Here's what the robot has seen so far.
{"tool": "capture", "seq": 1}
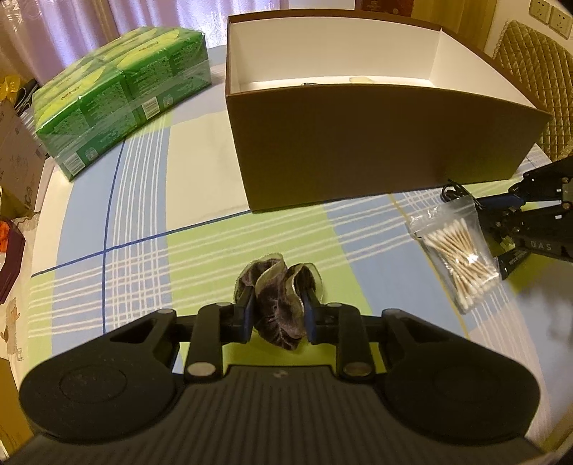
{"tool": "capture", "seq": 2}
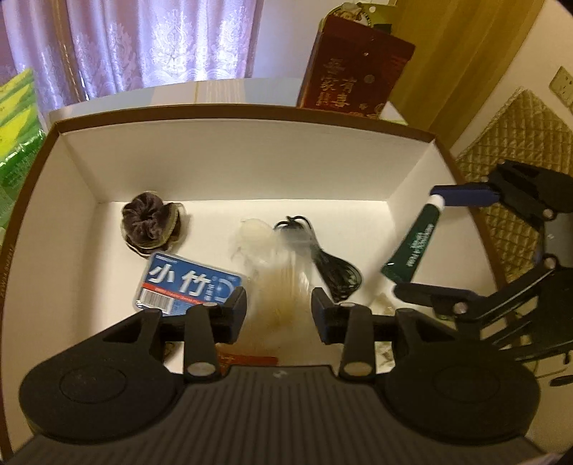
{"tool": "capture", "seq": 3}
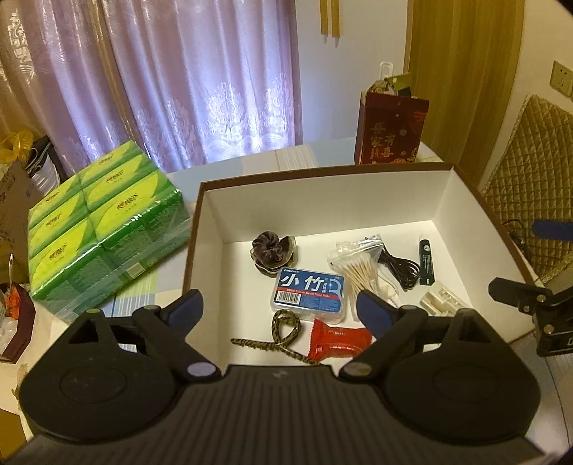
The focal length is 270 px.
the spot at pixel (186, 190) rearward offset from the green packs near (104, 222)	18 centimeters
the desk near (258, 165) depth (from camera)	52 centimeters
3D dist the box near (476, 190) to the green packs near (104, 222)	49 centimeters
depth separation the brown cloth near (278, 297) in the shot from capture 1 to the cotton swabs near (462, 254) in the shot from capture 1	5 centimeters
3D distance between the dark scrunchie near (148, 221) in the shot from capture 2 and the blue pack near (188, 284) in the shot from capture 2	7 centimeters
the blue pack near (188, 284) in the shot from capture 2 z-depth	19 centimeters
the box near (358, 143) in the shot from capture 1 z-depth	18 centimeters
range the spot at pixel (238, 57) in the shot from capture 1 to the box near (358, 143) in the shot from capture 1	25 centimeters
